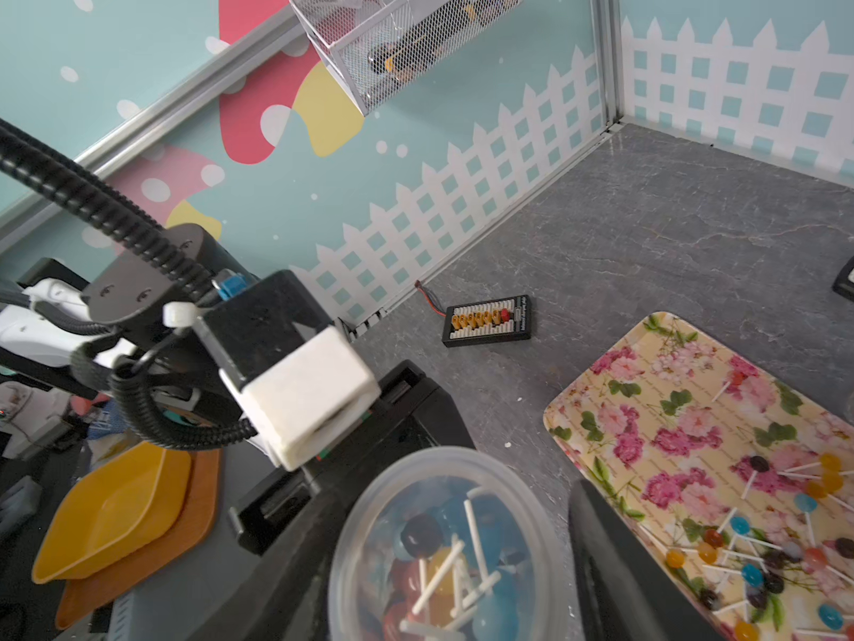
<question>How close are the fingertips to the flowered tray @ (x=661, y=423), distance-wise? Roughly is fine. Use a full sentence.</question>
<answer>The gap between the jaw tips and the flowered tray is about 394 millimeters.</answer>
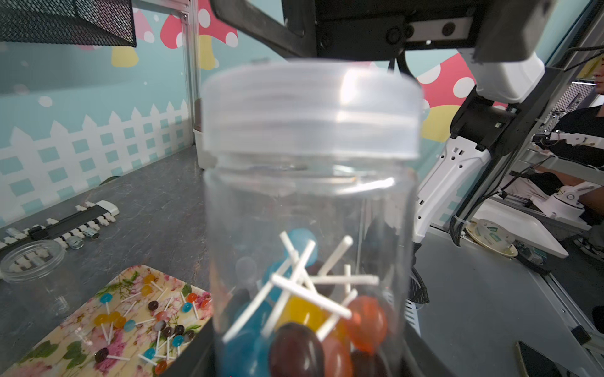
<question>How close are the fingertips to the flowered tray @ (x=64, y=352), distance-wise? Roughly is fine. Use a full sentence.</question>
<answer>The gap between the jaw tips and the flowered tray is about 408 millimeters.</answer>
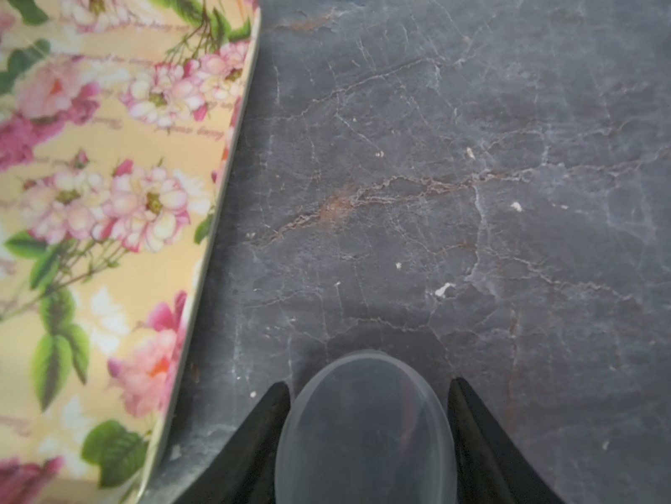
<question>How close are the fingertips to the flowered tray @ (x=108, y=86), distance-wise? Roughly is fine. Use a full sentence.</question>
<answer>The gap between the jaw tips and the flowered tray is about 181 millimeters.</answer>
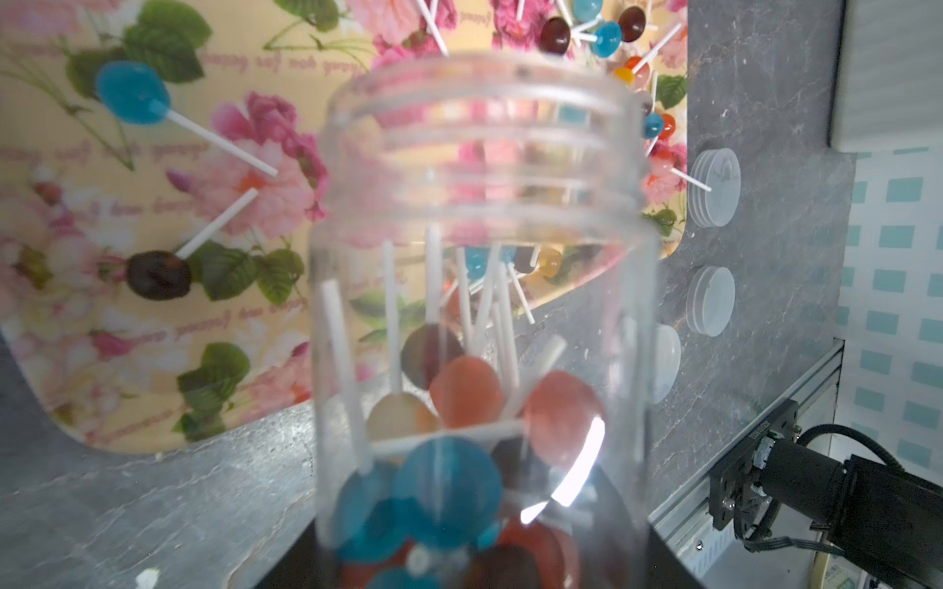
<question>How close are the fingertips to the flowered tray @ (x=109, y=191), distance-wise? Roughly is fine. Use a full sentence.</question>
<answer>The gap between the jaw tips and the flowered tray is about 126 millimeters.</answer>
